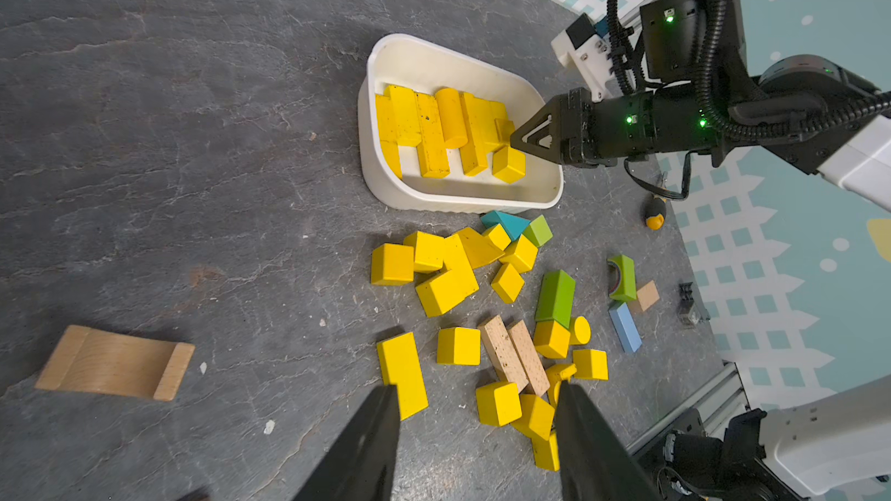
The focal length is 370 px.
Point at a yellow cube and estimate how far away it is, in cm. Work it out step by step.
Pixel: (457, 339)
Edge pixels: (438, 345), (480, 347)
Size in the image = sqrt((480 - 438)**2 + (347 - 345)**2) = 42 px
Real size ~ 3.9 cm
Depth = focal length * real size / size in the image = 370 * 3.9 / 42 = 34.4 cm
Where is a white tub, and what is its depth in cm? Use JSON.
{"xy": [413, 63], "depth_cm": 39.3}
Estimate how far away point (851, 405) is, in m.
0.37
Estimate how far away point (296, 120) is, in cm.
33.9
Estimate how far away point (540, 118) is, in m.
0.40
